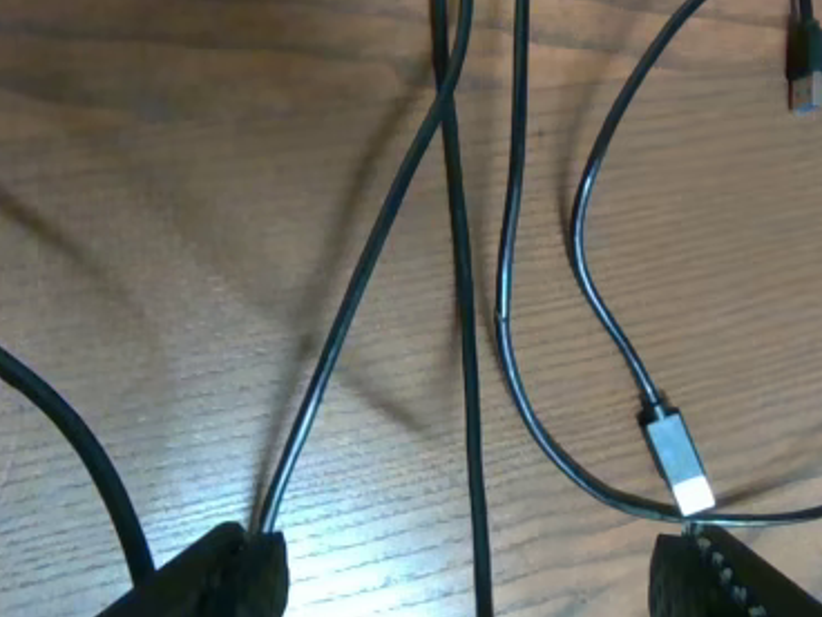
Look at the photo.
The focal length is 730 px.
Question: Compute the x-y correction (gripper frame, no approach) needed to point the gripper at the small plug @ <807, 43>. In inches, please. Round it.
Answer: right 5 inches and up 2 inches

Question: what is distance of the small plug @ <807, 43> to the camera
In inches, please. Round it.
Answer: 11 inches

